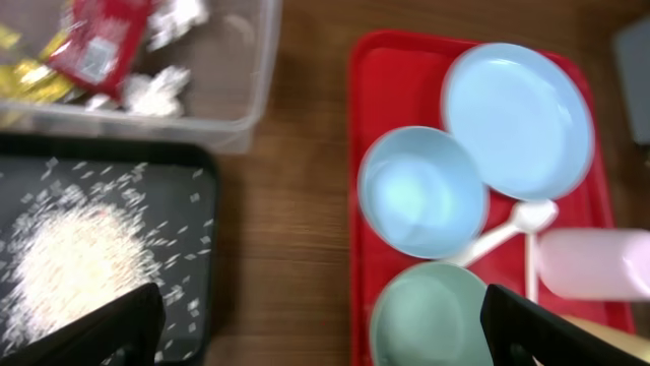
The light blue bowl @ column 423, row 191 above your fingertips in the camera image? Yes
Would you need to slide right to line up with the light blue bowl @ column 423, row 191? Yes
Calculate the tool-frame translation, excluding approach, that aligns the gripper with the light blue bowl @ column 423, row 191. 9.8 cm right, 8.2 cm down
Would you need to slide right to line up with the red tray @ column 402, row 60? Yes
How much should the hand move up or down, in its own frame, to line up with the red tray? 3.4 cm up
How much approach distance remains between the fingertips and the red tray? 32.1 cm
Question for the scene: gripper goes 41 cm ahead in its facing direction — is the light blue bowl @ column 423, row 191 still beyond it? No
